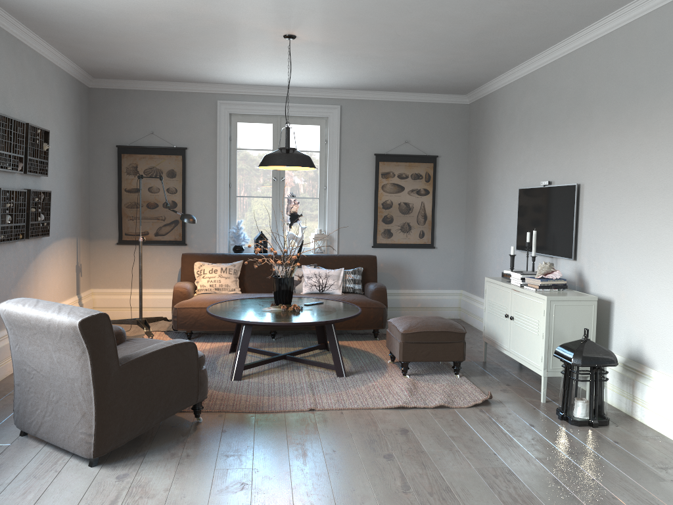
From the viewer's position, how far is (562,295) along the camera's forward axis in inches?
163

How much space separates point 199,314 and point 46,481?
2.84 m

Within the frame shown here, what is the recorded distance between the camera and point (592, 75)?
446cm

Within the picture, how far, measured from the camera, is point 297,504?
2.64m

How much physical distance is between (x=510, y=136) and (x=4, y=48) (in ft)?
15.0

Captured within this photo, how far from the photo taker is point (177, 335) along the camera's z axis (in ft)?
19.3

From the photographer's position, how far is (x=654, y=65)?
147 inches

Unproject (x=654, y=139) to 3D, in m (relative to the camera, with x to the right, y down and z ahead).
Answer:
(2.04, -0.70, 3.74)

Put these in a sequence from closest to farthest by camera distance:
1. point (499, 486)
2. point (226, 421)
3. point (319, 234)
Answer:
point (499, 486)
point (226, 421)
point (319, 234)

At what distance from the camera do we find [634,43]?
3948 millimetres

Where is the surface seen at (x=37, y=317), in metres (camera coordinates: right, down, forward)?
(-1.55, 0.36, 3.02)

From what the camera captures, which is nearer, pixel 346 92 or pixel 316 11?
pixel 316 11

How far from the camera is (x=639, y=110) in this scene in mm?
3887

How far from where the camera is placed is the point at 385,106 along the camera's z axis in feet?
23.0

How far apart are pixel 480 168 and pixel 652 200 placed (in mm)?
3105

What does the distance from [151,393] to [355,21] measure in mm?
2991

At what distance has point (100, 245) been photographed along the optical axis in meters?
6.73

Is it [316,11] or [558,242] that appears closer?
[316,11]

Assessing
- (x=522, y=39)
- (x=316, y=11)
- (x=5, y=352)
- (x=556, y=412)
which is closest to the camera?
(x=556, y=412)

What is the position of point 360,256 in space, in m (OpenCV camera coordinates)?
(0.27, 0.09, 6.53)

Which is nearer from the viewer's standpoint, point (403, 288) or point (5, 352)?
point (5, 352)

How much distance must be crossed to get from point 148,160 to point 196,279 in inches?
62.9

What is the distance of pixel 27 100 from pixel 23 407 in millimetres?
2809
